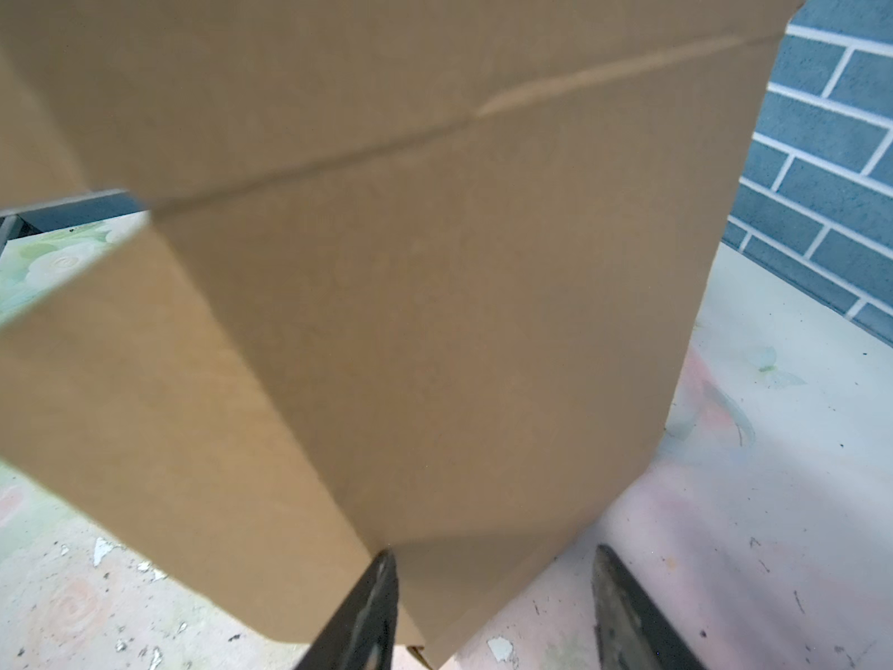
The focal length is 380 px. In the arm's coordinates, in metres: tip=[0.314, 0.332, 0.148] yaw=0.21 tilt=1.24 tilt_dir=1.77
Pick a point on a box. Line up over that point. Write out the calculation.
Box: at (372, 355)
Where the gripper would land: (478, 656)
Error right in the image ≈ -0.022 m
Error up in the image ≈ 0.018 m
Image right, in the arm's axes = (cos(yaw), sin(yaw)) = (cos(0.21), sin(0.21)) = (0.978, 0.208)
Image up, in the arm's axes = (-sin(yaw), cos(yaw)) = (-0.208, 0.978)
Move = error right × image right + error up × image up = -0.022 × (0.978, 0.208) + 0.018 × (-0.208, 0.978) = (-0.025, 0.013) m
Target = tip + move = (0.314, 0.332) + (-0.025, 0.013) = (0.289, 0.345) m
Distance to move = √((-0.025)² + 0.013²) = 0.028 m
Lined up to begin with (within 0.02 m)? 0.028 ≥ 0.02, so no
